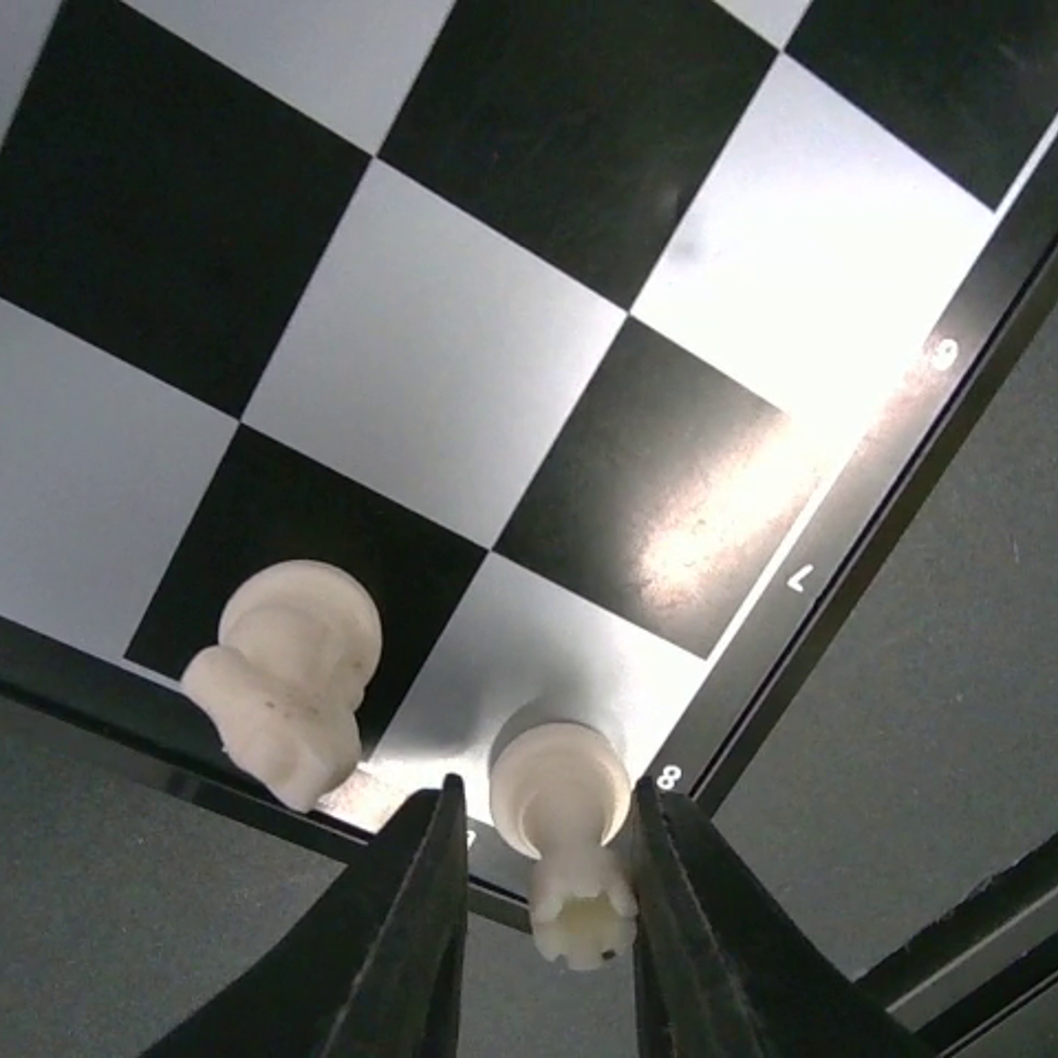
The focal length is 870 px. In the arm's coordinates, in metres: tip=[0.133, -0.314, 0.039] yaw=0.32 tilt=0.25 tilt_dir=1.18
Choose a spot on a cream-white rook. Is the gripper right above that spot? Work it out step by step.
Cream-white rook: at (565, 847)
Where the gripper would land: (553, 832)
Error right in the image ~ 0.000 m
Error up in the image ~ 0.001 m
Image right, in the arm's axes = (cos(yaw), sin(yaw)) = (cos(0.32), sin(0.32)) = (0.949, 0.315)
Image up, in the arm's axes = (-sin(yaw), cos(yaw)) = (-0.315, 0.949)
Move = error right * image right + error up * image up = 0.000 * (0.949, 0.315) + 0.001 * (-0.315, 0.949) = (0.000, 0.001) m
Goal = tip + move = (0.133, -0.314) + (0.000, 0.001) = (0.133, -0.313) m
Length of the move = sqrt(0.000**2 + 0.001**2) = 0.001 m
Lined up (within 0.02 m)? 0.001 < 0.02, so yes
